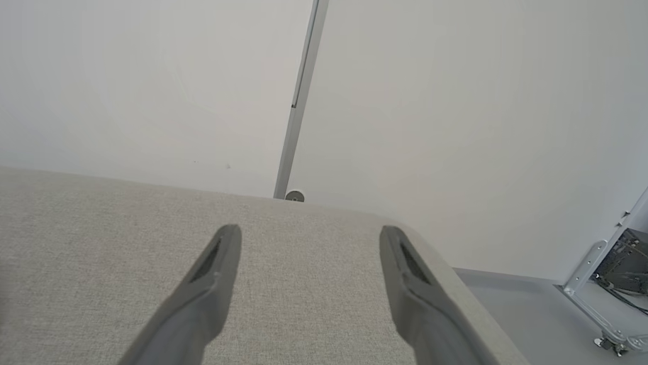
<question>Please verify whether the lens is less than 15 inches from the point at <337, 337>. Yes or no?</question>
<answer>Yes</answer>
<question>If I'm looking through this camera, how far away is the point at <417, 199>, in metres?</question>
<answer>0.791 metres</answer>
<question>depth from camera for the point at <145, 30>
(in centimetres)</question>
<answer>52.1 centimetres</answer>
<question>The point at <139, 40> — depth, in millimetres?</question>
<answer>526 millimetres</answer>
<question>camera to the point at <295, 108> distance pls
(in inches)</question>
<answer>25.2 inches</answer>
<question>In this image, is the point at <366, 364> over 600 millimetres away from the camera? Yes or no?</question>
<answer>No</answer>
